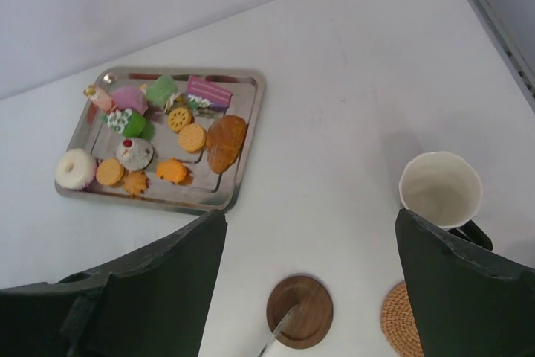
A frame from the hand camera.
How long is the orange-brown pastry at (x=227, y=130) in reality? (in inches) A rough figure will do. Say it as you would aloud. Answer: four inches
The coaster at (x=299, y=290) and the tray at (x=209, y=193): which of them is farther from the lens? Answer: the tray
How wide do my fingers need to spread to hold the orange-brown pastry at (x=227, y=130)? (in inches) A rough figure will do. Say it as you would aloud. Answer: two inches
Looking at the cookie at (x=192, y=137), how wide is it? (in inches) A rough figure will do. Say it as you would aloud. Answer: two inches
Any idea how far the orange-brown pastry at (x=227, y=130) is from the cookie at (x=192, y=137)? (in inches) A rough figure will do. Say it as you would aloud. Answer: three inches
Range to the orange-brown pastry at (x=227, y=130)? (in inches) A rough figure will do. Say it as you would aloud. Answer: twenty inches
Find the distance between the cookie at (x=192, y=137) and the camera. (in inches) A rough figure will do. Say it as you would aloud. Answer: twenty-one inches
